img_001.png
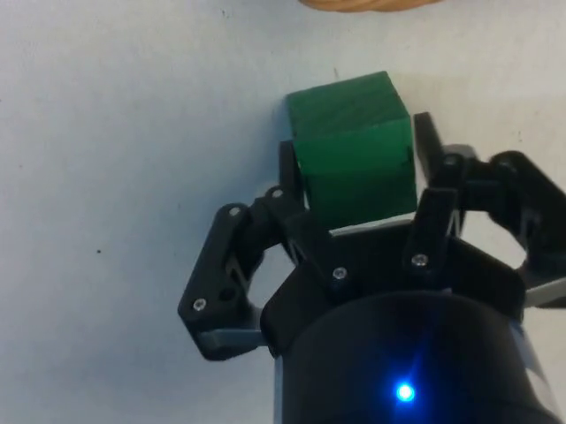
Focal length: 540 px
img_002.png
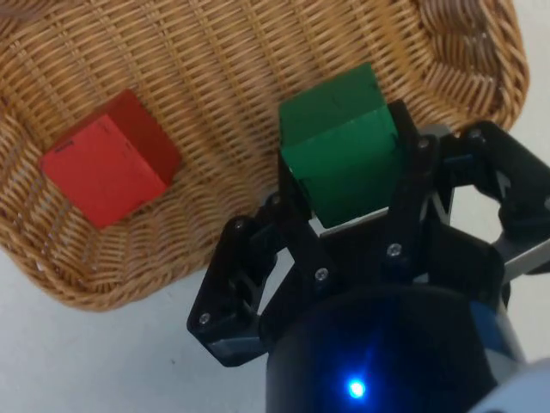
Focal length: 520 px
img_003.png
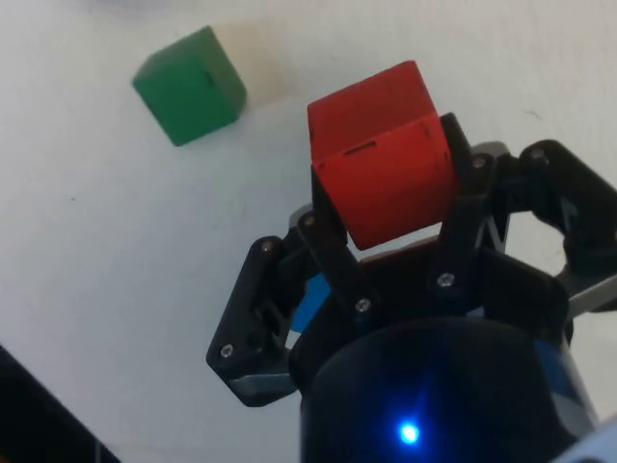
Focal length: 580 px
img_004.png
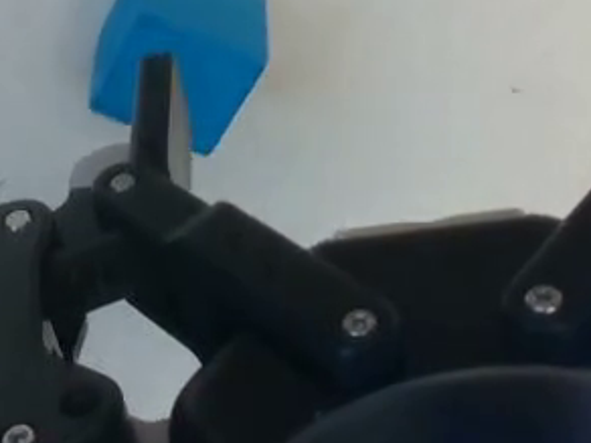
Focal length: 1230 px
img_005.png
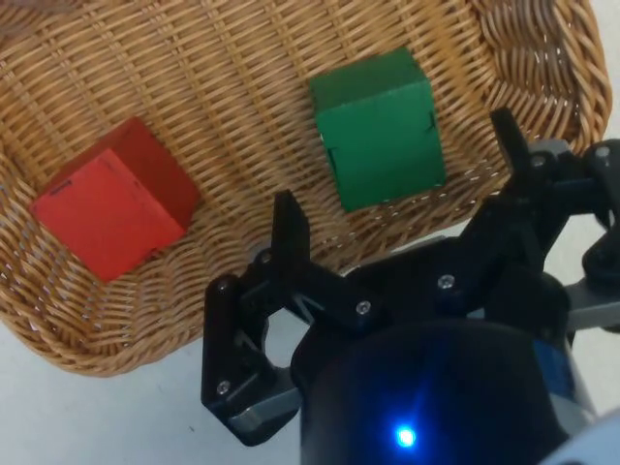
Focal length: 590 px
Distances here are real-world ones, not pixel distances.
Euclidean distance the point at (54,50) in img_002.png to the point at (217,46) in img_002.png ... 92 mm
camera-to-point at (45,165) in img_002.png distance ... 272 mm
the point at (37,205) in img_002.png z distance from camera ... 313 mm
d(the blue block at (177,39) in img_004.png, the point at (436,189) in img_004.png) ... 162 mm
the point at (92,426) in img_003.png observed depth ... 667 mm
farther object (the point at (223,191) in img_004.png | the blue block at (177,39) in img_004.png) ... The point at (223,191) in img_004.png
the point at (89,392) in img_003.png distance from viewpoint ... 629 mm
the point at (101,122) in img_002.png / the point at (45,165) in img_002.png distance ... 39 mm
